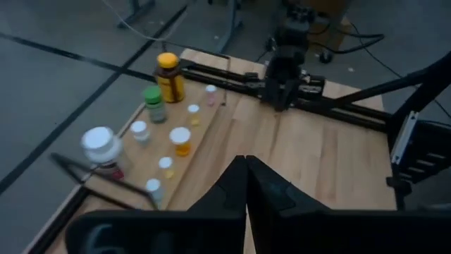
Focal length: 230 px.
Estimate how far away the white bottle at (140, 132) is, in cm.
57.0
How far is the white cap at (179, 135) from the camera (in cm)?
55.7
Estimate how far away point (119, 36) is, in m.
2.523
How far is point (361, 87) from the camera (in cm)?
221.7
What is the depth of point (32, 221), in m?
1.284
